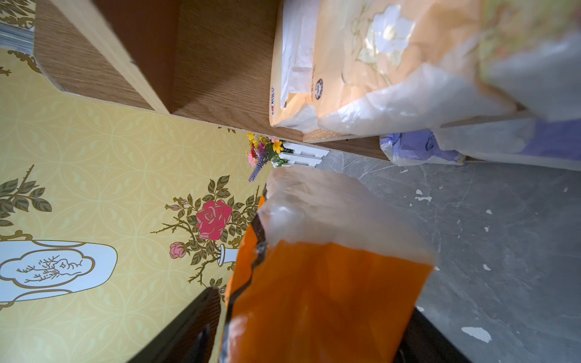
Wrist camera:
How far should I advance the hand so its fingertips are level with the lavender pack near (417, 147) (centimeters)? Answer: That'd be 16.5 centimeters.
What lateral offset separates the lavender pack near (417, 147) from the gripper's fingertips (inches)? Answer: About 5.4 inches right, I think.
